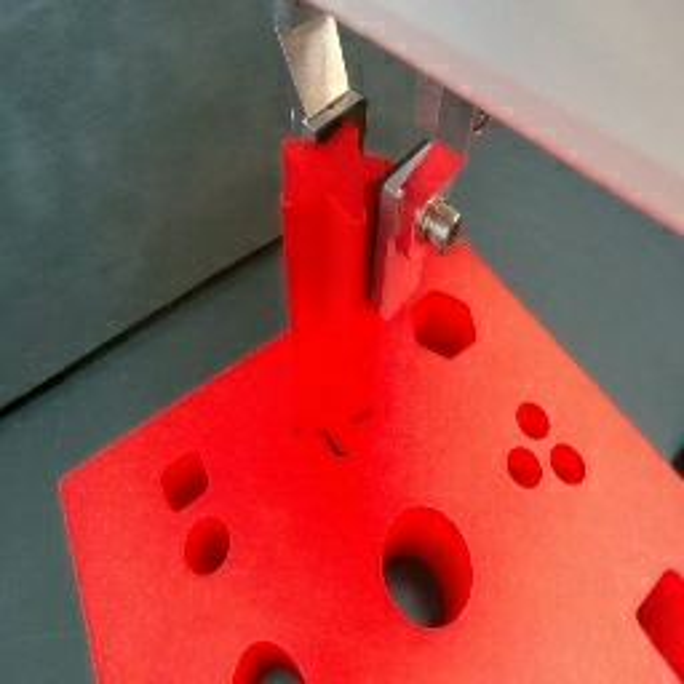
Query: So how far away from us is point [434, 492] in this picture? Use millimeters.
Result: Its depth is about 176 mm.
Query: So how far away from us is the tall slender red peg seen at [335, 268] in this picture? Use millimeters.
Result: Its depth is about 122 mm.
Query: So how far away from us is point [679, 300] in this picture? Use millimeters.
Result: Its depth is about 294 mm.
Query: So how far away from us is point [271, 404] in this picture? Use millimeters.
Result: Its depth is about 196 mm.
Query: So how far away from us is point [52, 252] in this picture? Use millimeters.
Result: Its depth is about 240 mm.
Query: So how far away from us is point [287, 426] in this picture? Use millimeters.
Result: Its depth is about 190 mm.
